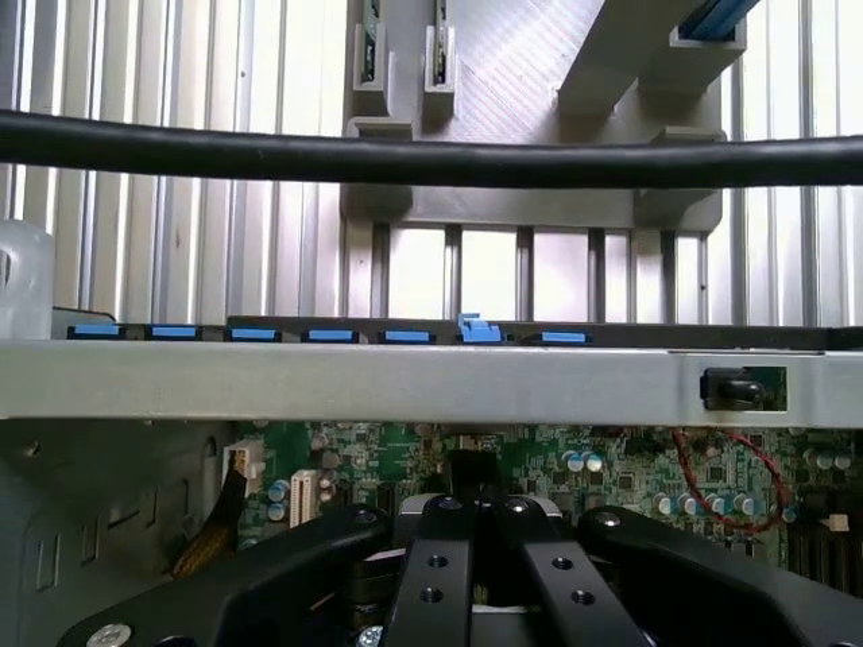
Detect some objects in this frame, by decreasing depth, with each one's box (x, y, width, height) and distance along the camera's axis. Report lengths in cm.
silver metal bar: [461, 229, 55, 92]; 29.1 cm
silver metal bar: [533, 230, 58, 91]; 29.1 cm
silver metal bar: [387, 228, 59, 91]; 29.0 cm
silver metal bar: [196, 0, 45, 325]; 28.7 cm
red wire: [672, 430, 117, 104]; 26.3 cm
green circuit board: [240, 422, 623, 144]; 25.7 cm
white connector: [289, 469, 31, 59]; 25.2 cm
white connector: [222, 439, 44, 58]; 24.3 cm
blue plastic clip: [457, 314, 46, 28]; 15.1 cm
translucent plastic part: [0, 220, 54, 120]; 14.4 cm
blue plastic clip: [384, 330, 48, 14]; 13.6 cm
blue plastic clip: [151, 326, 47, 12]; 13.6 cm
blue plastic clip: [74, 324, 46, 13]; 13.6 cm
blue plastic clip: [307, 329, 48, 13]; 13.5 cm
blue plastic clip: [229, 329, 47, 12]; 13.5 cm
silver metal bar: [0, 341, 863, 88]; 11.3 cm

